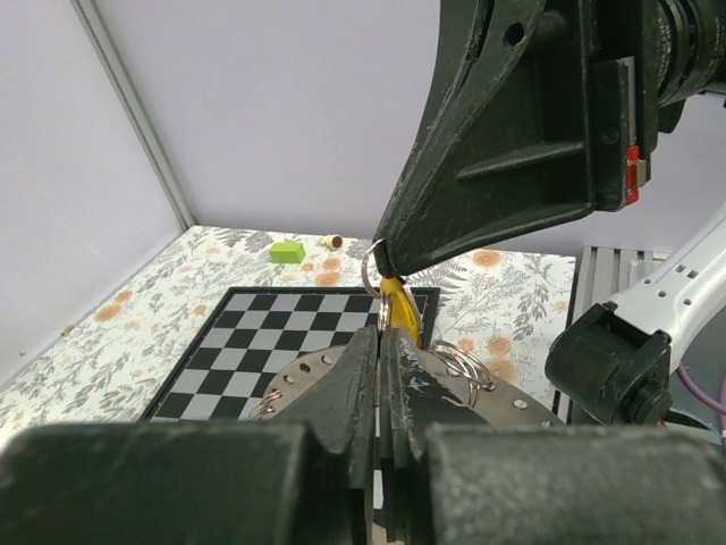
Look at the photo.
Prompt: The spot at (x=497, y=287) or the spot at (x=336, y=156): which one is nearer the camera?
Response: The spot at (x=497, y=287).

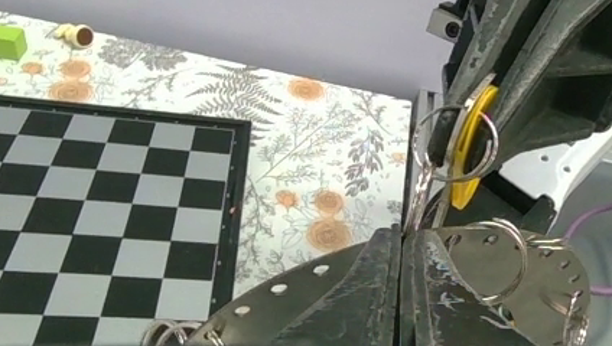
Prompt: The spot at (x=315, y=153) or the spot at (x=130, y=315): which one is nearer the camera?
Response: The spot at (x=130, y=315).

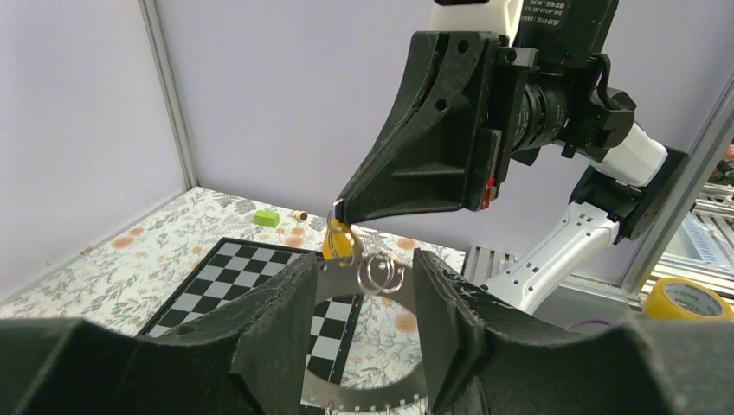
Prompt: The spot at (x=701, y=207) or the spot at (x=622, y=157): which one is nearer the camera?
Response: The spot at (x=622, y=157).

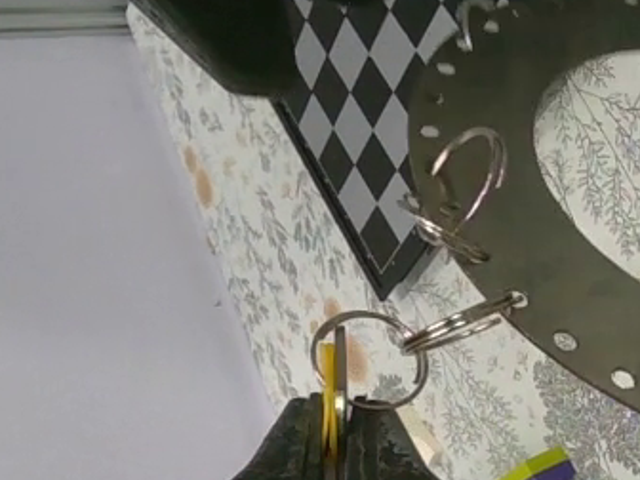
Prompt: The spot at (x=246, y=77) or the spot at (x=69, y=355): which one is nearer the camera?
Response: The spot at (x=246, y=77).

